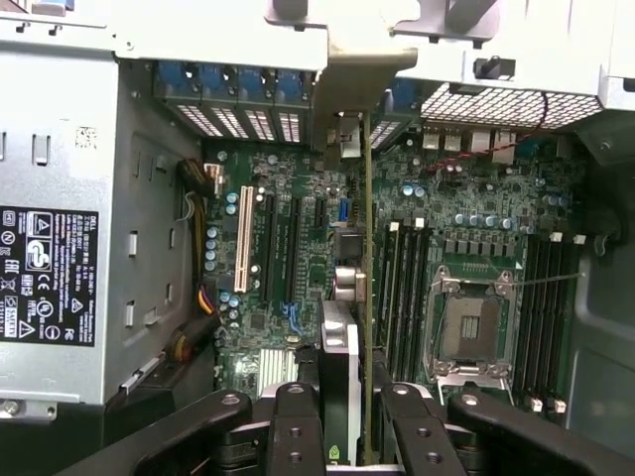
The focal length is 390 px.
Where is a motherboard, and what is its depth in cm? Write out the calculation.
Location: (477, 238)
Edges: (205, 261), (575, 267)
Span in the image = sqrt((575 - 205)^2 + (267 - 261)^2) = 370 px
Real span: about 31.5 cm
Depth = focal length * real span / span in the image = 390 * 31.5 / 370 = 33.2 cm
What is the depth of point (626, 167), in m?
0.29
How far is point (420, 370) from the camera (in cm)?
33.4
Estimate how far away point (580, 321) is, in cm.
33.3
